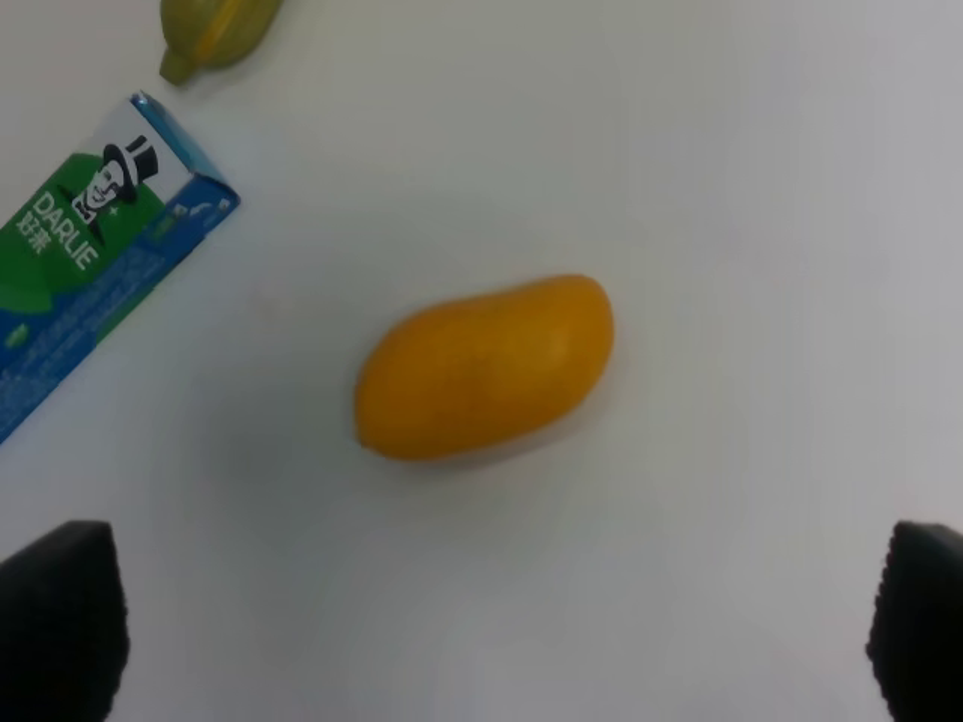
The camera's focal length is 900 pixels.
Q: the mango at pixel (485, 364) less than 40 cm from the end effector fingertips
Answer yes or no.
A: Yes
